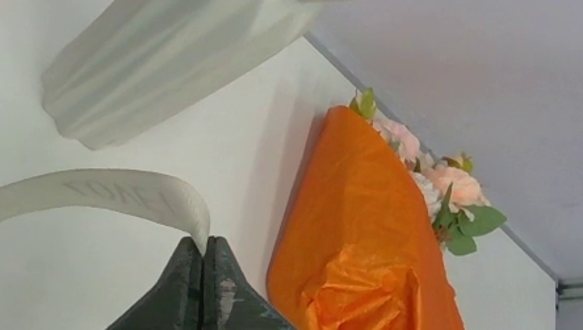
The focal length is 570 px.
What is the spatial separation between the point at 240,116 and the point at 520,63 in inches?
12.36

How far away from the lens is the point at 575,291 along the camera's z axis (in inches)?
38.73

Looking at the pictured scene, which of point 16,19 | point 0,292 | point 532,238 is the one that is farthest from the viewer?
point 532,238

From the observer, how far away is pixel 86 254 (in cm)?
38.6

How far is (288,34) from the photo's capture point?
29.5 cm

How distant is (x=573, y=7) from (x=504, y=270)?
0.397m

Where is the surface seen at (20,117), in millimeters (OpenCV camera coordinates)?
(-190, -33, 377)

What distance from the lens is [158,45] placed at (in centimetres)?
30.9

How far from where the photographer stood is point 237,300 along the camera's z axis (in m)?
0.098

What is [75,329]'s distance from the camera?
0.367 m

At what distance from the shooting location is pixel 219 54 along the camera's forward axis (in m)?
0.299

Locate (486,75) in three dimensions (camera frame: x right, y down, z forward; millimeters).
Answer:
(212, -98, 664)

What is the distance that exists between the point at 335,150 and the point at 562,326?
2.143 feet

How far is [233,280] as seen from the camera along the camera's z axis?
109mm

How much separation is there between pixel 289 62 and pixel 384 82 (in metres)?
0.147

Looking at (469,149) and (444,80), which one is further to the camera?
(469,149)

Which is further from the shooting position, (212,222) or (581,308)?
(581,308)

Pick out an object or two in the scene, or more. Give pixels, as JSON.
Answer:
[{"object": "ribbon", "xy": [79, 197]}]
